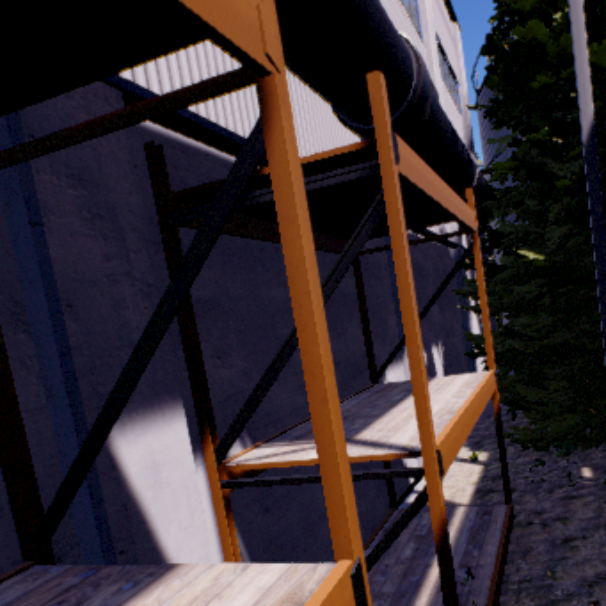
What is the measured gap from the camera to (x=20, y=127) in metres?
3.47

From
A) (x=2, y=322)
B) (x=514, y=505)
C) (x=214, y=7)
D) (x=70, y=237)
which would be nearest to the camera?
(x=214, y=7)

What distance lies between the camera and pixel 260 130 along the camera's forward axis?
239 cm

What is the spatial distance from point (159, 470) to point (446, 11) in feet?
83.8

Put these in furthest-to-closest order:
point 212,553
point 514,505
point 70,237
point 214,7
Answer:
point 514,505 → point 212,553 → point 70,237 → point 214,7

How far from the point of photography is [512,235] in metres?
13.2

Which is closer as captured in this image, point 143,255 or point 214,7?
point 214,7

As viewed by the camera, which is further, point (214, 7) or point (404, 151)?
point (404, 151)

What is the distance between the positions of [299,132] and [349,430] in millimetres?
4246

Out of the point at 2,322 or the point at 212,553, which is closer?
the point at 2,322

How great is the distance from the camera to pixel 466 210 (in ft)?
23.6

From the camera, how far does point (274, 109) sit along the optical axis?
92.3 inches

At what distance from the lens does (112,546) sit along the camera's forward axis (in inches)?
131

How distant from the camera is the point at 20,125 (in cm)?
347

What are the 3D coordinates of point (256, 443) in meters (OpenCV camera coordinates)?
(-0.42, 1.35, 5.27)

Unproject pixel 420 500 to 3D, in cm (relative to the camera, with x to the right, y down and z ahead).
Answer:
(86, 145, 391)

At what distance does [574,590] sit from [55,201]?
5.99 m

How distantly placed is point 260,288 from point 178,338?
1.56 meters

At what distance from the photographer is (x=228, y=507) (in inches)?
181

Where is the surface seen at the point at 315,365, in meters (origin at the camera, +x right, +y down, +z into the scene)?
(0.06, 0.27, 2.29)

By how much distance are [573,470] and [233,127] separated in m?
7.99

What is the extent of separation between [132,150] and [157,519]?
8.33 ft

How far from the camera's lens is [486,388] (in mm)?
6784
